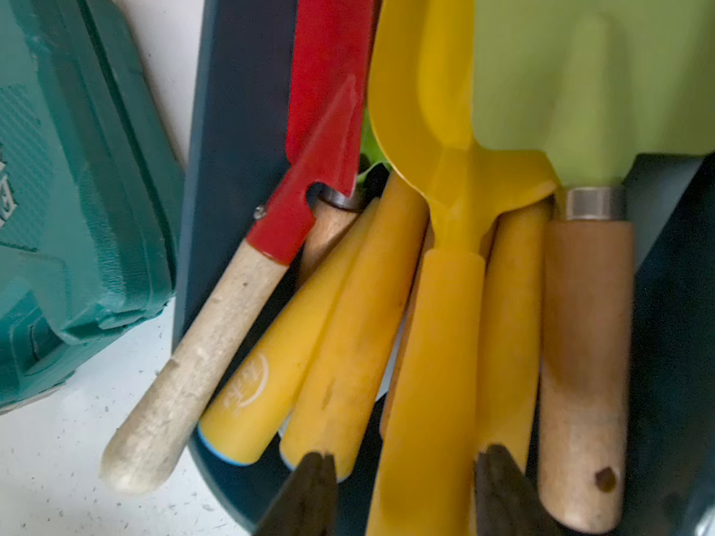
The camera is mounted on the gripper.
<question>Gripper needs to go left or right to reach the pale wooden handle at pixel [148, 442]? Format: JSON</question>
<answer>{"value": "left"}</answer>
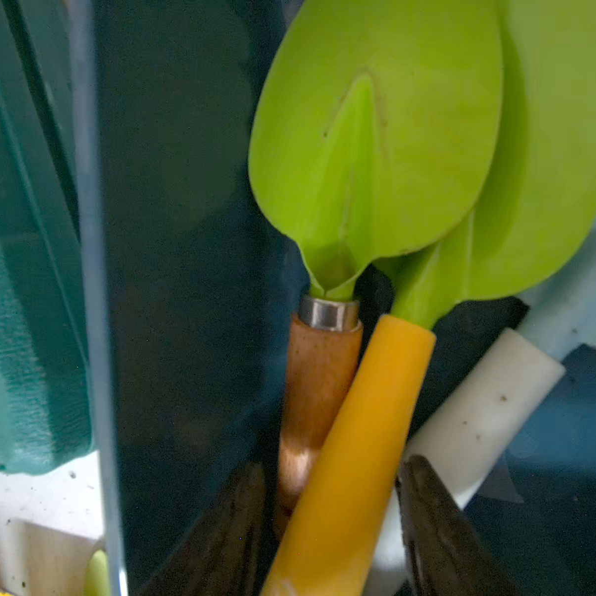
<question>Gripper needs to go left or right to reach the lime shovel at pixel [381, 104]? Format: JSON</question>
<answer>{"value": "right"}</answer>
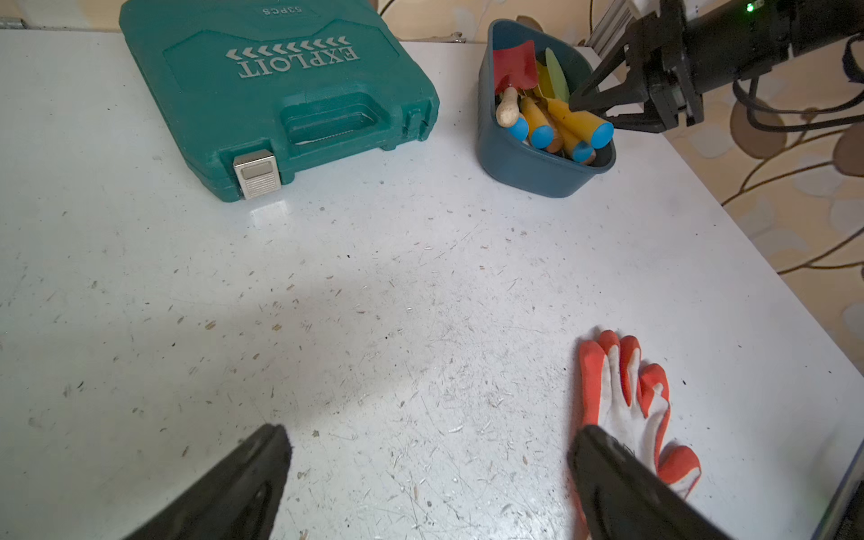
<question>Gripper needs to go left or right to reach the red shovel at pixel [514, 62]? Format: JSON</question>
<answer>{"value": "right"}</answer>
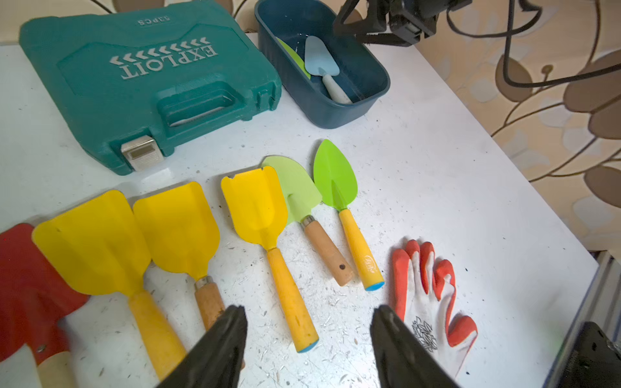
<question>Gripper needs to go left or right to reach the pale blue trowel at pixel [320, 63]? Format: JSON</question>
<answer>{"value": "right"}</answer>
